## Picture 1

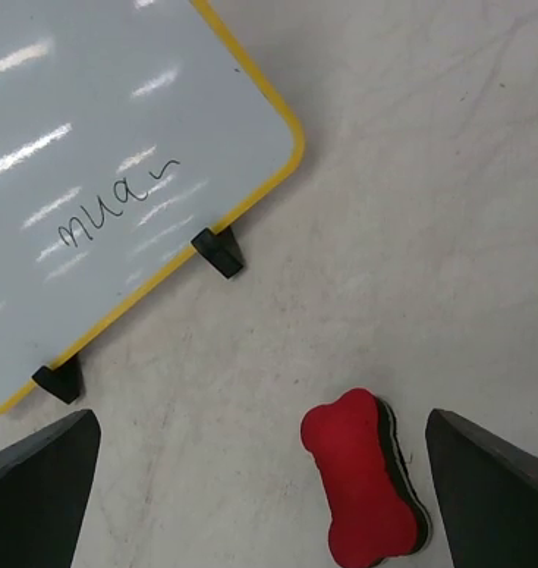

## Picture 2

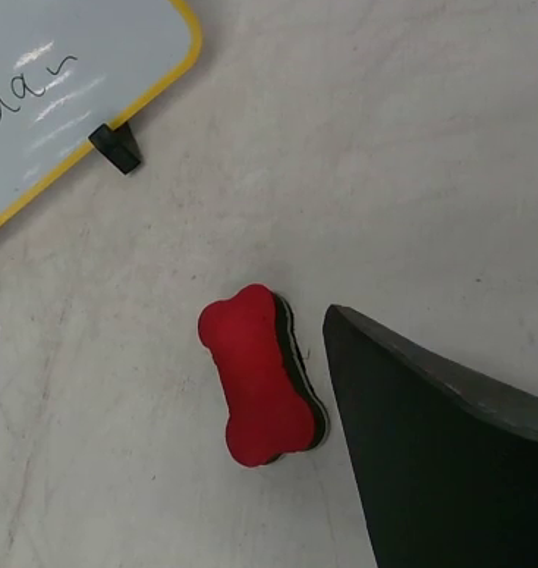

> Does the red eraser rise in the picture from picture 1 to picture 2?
yes
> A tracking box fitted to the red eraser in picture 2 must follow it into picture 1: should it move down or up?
down
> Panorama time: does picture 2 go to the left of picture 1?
no
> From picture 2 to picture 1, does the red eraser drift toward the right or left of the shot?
right
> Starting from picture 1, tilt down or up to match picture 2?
down
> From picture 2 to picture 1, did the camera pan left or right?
left
